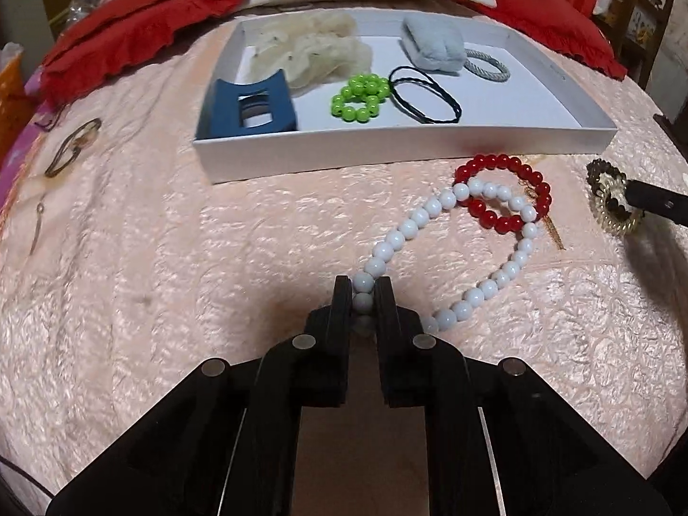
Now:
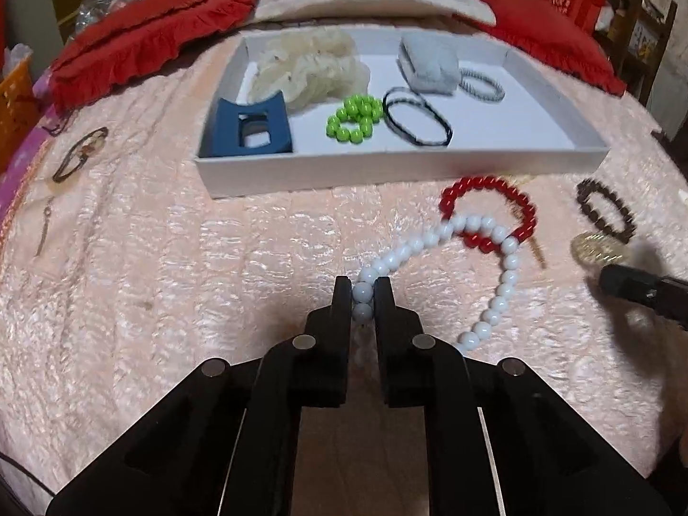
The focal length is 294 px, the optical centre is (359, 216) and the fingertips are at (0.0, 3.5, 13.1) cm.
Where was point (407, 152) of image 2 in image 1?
[416, 129]
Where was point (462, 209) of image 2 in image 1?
[477, 189]
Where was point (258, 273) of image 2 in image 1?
[264, 261]
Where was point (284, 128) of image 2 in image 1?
[286, 107]
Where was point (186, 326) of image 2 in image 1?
[187, 322]
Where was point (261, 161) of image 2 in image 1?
[264, 140]
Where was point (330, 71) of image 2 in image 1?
[333, 50]
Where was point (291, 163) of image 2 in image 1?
[295, 142]
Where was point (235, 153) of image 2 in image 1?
[235, 133]
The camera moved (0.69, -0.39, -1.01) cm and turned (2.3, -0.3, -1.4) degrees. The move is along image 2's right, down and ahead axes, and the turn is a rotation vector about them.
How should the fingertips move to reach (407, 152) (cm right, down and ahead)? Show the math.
Match in image 1: (416, 129)
Lens distortion: too large to triangulate
Depth ~ 16.4 cm
Right of the camera = (x - centre x) * depth / focal length = (407 - 359) * 16.4 / 294 = 2.7 cm
Down from the camera = (y - centre y) * depth / focal length = (152 - 216) * 16.4 / 294 = -3.6 cm
Offset = (right, down, depth) - fingertips = (2.7, -3.6, 16.4) - (0.0, 3.5, 13.1) = (2.7, -7.1, 3.3) cm
If I closed now, would that point be between the fingertips? no
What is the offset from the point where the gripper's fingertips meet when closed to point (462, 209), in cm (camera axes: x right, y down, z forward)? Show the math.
Match in image 1: (477, 189)
Lens distortion: too large to triangulate
Depth ~ 17.9 cm
Right of the camera ~ 6.6 cm
Down from the camera ~ -0.5 cm
Offset = (right, down, depth) - fingertips = (6.6, -0.5, 17.9) - (0.0, 3.5, 13.1) = (6.6, -4.0, 4.8) cm
If I closed now, would that point be between the fingertips? no
